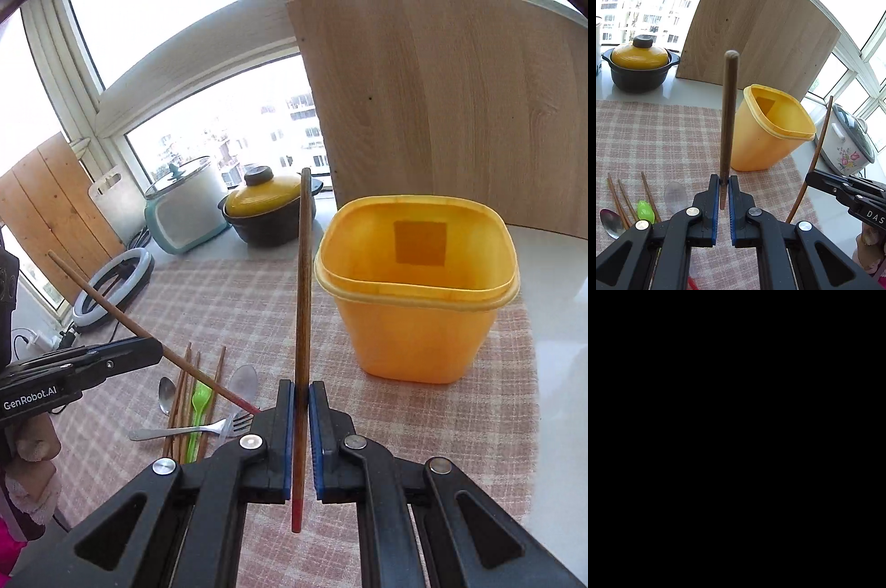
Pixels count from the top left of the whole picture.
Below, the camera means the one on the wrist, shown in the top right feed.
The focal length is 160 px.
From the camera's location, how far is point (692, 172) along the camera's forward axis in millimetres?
277

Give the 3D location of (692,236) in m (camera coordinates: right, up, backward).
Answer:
(-0.021, -0.044, -0.065)

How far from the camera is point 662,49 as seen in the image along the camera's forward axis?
0.320m

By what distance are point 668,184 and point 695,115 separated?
185 millimetres

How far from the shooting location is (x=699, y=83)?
0.455m

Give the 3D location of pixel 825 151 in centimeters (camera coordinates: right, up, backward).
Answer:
(29.0, -2.4, -50.2)

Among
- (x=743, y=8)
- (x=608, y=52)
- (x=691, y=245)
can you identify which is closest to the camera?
(x=691, y=245)

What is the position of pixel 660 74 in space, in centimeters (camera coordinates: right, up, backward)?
(-17.7, 15.8, -30.6)

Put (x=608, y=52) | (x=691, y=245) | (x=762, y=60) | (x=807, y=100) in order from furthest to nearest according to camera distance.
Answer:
(x=807, y=100) → (x=762, y=60) → (x=608, y=52) → (x=691, y=245)

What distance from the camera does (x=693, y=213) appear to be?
7.6cm

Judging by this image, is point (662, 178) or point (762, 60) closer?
point (662, 178)

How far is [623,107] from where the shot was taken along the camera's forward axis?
0.896 feet

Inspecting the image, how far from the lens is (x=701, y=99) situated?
0.412 metres

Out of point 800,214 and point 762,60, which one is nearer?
point 800,214

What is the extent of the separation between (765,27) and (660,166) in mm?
466

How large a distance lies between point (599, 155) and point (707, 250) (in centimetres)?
23.8

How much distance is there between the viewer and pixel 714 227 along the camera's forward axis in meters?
0.073

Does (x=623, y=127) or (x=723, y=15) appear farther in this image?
(x=723, y=15)

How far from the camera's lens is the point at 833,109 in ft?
1.594

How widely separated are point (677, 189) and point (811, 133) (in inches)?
9.56

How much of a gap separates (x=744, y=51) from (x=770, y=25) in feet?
0.401

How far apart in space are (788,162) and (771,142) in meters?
0.199

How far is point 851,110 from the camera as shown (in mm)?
1303
